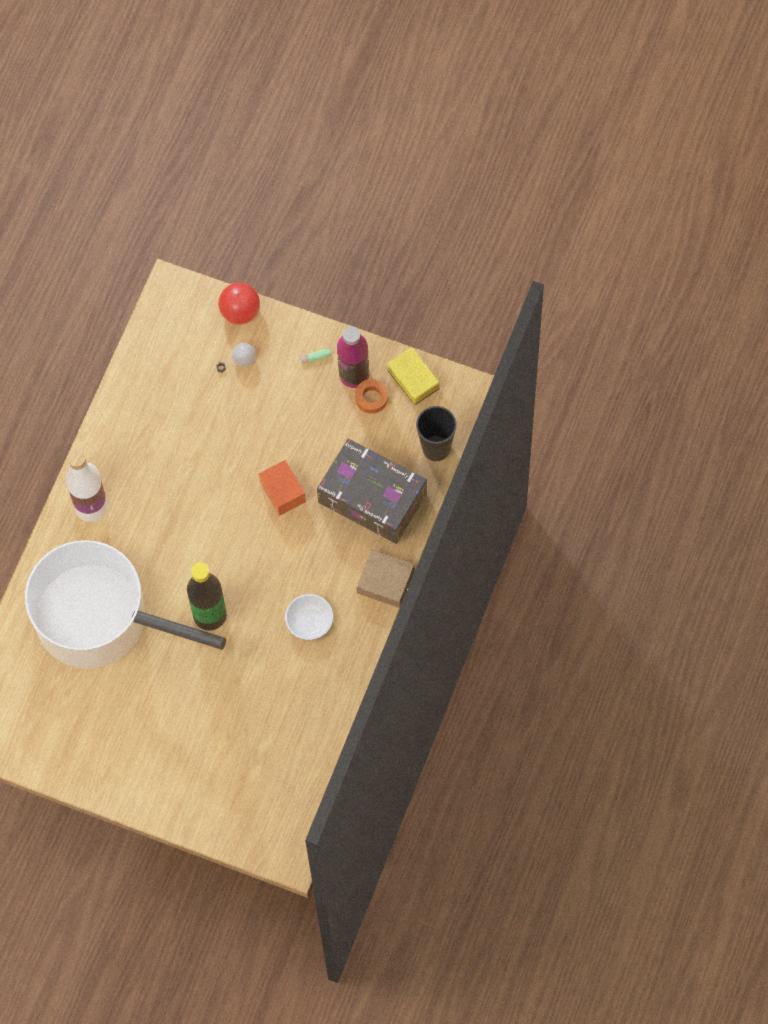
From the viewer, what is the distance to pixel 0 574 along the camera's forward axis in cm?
594.4

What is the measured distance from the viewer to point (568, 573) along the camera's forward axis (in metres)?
5.924

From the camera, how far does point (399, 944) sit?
223.01 inches

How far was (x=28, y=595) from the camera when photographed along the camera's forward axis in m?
5.160

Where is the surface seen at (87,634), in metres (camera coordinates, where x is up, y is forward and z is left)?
(-0.215, 5.233, 0.521)

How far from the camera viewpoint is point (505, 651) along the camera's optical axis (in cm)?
586.8

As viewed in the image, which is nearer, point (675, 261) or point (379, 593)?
point (379, 593)

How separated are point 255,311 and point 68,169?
1024 millimetres

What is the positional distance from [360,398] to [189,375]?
317 mm

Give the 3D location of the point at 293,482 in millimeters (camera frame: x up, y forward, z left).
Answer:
(52, 5284, 161)

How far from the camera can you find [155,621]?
511.5 centimetres

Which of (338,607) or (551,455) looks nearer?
(338,607)

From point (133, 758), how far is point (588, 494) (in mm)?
1270

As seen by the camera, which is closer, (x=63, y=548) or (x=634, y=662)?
(x=63, y=548)

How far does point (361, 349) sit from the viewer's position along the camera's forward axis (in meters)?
5.271

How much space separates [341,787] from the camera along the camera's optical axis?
470.6 centimetres

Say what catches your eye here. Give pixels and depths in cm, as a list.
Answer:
- sponge [413,376]: 536.7 cm
- bottle [85,488]: 517.4 cm

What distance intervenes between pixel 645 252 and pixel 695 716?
100.5 centimetres
